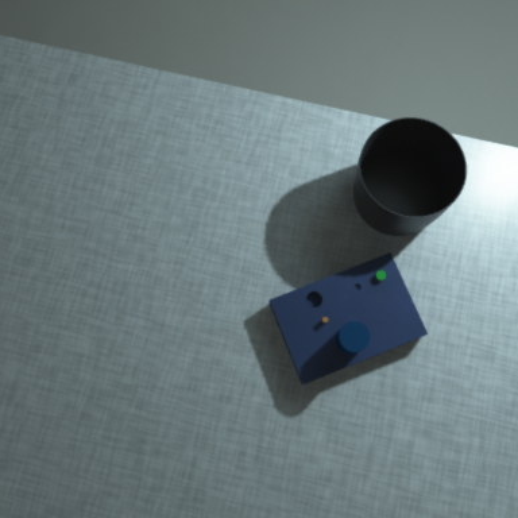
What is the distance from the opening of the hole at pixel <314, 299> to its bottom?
About 1.2 cm
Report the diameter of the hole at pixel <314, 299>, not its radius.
About 2.4 cm
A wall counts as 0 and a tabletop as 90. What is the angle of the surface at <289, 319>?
About 90°
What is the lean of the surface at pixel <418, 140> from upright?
About 3°
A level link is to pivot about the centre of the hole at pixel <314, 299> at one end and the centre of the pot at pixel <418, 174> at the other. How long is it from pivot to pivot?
About 21.8 cm
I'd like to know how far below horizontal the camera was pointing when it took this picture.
About 76°
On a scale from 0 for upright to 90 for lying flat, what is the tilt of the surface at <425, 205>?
About 90°
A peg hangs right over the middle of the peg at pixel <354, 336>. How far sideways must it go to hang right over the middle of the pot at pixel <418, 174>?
About 24.4 cm
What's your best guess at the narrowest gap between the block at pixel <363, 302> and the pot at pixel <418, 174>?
About 3.2 cm
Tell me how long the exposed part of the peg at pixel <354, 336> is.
About 4.6 cm
